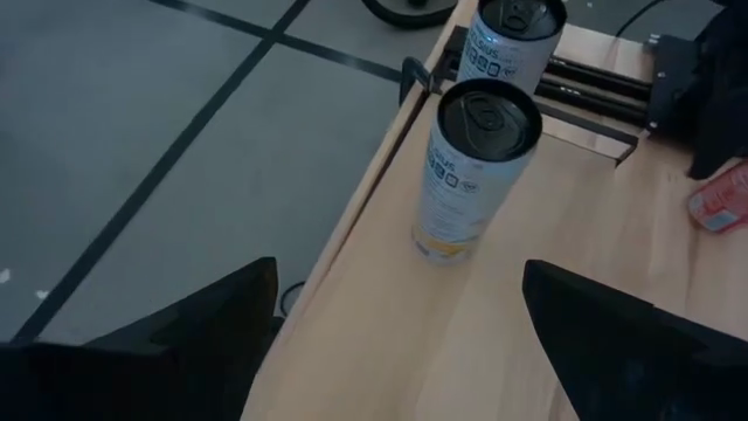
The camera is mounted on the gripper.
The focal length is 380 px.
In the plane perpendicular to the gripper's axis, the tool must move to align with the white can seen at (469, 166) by 1.4 inches to the right and 0.5 inches up.
